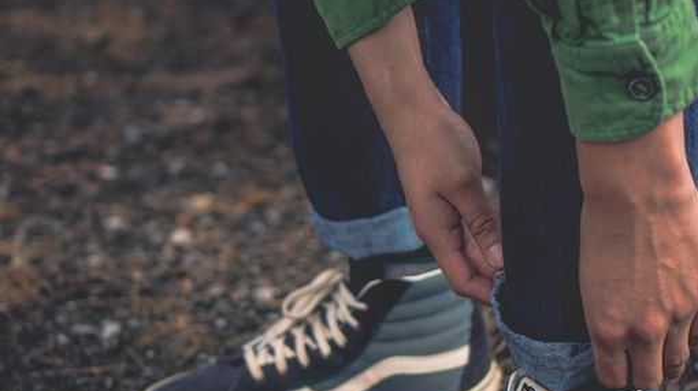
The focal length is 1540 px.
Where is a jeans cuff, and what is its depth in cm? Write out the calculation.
Location: (545, 354)
Edges: (492, 304), (586, 382)
Apparent size = sqrt((586 - 492)**2 + (382 - 304)**2) = 122 px
Real size ~ 8.2 cm
Depth = focal length * real size / apparent size = 1540 * 8.2 / 122 = 103.5 cm
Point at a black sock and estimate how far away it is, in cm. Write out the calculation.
Location: (385, 264)
Edges: (349, 275), (430, 253)
Apparent size = sqrt((430 - 349)**2 + (275 - 253)**2) = 84 px
Real size ~ 6.8 cm
Depth = focal length * real size / apparent size = 1540 * 6.8 / 84 = 124.7 cm
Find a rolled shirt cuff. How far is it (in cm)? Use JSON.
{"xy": [635, 77], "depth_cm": 84.2}
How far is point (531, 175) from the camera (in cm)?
98.2
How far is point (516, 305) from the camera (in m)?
1.03
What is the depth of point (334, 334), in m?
1.30
